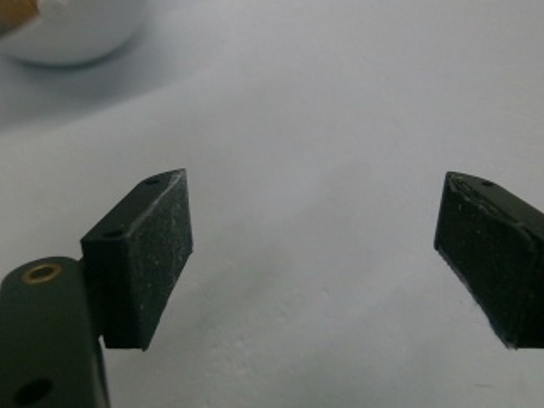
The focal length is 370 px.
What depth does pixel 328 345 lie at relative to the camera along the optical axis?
0.13 m

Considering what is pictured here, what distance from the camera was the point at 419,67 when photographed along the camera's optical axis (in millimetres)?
202

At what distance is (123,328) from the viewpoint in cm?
7.8

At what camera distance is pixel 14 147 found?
0.527ft

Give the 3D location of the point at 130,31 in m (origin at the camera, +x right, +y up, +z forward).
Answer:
(-0.063, 0.077, 0.166)

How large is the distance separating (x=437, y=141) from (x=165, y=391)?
0.531 ft

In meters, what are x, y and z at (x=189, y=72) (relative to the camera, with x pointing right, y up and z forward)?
(-0.041, 0.066, 0.187)

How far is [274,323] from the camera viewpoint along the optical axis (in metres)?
0.14

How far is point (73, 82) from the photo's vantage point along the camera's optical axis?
0.584ft

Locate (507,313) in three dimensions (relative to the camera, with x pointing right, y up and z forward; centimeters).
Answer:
(5.1, -2.4, 7.7)

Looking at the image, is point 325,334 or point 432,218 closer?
point 325,334

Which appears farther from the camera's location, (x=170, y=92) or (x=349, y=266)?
(x=170, y=92)

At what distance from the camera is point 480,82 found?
20.2 centimetres

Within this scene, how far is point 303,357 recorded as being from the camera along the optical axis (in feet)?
0.43

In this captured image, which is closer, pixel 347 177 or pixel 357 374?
pixel 357 374

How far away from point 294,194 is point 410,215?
5.2 centimetres

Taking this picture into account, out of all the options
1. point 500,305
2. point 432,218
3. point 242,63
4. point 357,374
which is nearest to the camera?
point 500,305

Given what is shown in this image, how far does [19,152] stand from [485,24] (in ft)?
0.87

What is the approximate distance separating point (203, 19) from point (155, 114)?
2.72 inches

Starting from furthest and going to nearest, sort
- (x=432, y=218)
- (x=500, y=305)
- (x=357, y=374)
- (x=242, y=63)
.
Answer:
(x=242, y=63) > (x=432, y=218) > (x=357, y=374) > (x=500, y=305)

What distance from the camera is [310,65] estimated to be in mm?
196

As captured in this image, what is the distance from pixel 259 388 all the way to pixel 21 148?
139 millimetres

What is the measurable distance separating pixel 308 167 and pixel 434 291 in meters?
0.07
